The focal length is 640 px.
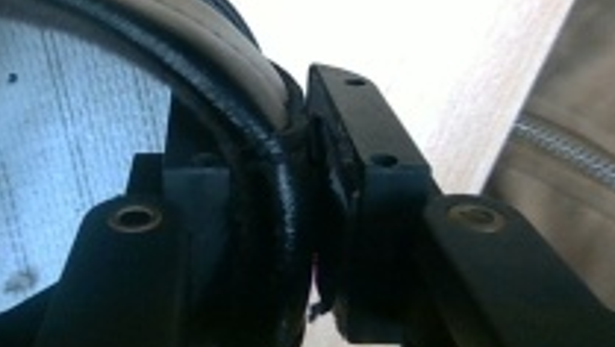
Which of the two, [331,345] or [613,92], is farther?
[613,92]

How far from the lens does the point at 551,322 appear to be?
6.4cm

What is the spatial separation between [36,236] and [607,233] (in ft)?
0.567

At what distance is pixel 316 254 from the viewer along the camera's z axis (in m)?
0.092

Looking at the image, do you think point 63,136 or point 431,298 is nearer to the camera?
point 431,298

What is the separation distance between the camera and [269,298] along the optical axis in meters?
0.089

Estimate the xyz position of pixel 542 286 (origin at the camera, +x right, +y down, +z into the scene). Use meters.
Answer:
(0.023, 0.011, 0.068)

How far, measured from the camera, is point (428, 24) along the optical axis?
0.172 m

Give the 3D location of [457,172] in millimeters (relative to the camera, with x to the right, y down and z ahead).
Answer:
(41, -1, 186)

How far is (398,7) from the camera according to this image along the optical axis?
168 millimetres

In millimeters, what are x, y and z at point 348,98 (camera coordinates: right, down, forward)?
(6, -12, 99)

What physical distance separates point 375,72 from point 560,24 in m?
0.055

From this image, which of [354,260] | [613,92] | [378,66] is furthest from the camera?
[613,92]

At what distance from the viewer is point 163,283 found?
0.217ft

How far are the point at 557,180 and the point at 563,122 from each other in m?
0.019

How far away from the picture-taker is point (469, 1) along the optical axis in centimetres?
17.4

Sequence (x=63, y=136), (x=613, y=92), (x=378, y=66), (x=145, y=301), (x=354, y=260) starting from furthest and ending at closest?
(x=613, y=92)
(x=378, y=66)
(x=63, y=136)
(x=354, y=260)
(x=145, y=301)

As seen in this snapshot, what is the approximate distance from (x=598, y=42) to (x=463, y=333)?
0.184m

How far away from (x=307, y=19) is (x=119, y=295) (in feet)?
0.368

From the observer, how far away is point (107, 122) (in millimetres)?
148

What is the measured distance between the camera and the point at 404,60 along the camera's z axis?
0.565ft

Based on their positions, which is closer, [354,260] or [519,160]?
[354,260]

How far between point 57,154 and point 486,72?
4.56 inches
